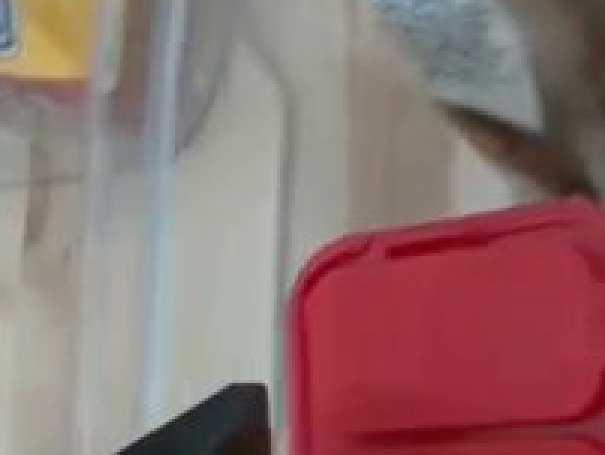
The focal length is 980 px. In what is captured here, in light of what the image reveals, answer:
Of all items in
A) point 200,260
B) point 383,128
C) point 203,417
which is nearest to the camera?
point 203,417

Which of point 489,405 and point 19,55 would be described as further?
point 19,55

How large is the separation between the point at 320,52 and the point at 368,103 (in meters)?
0.020

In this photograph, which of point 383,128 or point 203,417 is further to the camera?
point 383,128

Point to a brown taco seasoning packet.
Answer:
[573,43]

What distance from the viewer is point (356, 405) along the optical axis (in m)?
0.114

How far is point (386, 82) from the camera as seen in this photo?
0.752 feet

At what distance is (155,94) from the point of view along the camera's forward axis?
0.252 metres

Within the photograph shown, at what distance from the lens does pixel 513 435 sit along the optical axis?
0.338 feet

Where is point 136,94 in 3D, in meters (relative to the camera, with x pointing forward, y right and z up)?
(0.246, -0.039, 0.032)

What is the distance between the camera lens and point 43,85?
24.2 cm

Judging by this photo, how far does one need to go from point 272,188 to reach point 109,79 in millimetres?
46

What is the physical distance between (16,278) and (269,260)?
8.7cm

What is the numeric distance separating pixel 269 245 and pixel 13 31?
78 millimetres

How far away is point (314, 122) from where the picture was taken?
23.9 cm

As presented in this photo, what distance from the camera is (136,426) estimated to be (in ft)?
0.829

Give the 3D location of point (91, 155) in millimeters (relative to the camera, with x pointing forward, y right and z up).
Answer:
(275, -56, 19)

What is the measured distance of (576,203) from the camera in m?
0.103
